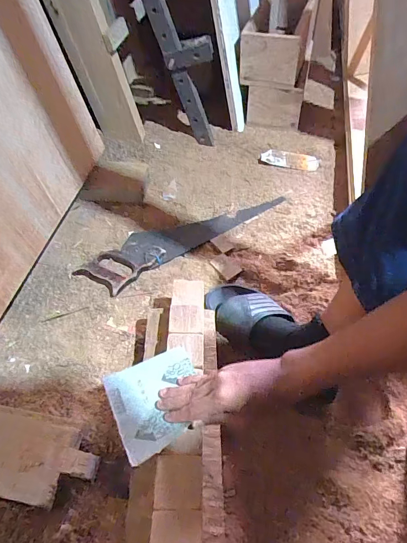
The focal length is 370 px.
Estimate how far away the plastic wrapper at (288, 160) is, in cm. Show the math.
Opposite edges: (259, 156), (319, 165)
True size ≈ 16.3 cm
Size in the image = sqrt((319 - 259)^2 + (165 - 156)^2) = 61 px
Distance from the camera = focal length * true size / size in the image = 370 * 16.3 / 61 = 98.9 cm
